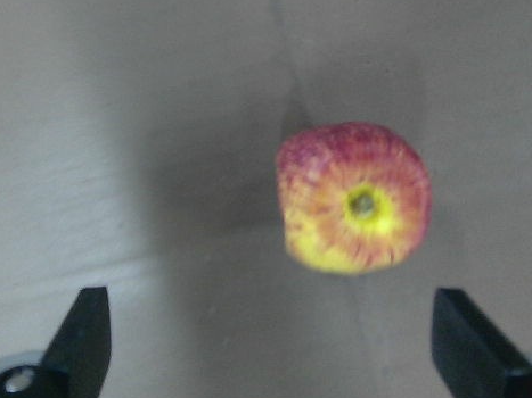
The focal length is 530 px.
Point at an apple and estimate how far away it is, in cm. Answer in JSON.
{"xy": [353, 182], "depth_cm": 22.5}
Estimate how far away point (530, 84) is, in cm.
28.6
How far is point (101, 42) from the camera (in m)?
0.291
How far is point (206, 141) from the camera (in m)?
0.296
